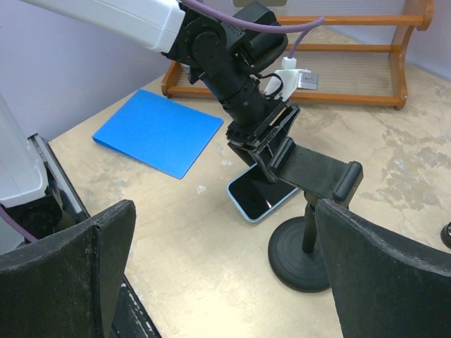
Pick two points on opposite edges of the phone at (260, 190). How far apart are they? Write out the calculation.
True span ≈ 7.8 cm
Edges: (245, 171), (275, 208)
Span in the image = √((275 - 245)² + (208 - 171)²) = 48 px
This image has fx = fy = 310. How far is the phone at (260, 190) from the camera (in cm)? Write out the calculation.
Depth = focal length · true span / span in the image = 310 · 7.8 / 48 = 50.4 cm
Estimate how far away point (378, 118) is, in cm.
57.8
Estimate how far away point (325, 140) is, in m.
0.565
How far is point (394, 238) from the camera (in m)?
0.096
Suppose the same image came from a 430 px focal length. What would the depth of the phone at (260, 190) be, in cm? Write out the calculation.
Depth = focal length · true span / span in the image = 430 · 7.8 / 48 = 69.9 cm
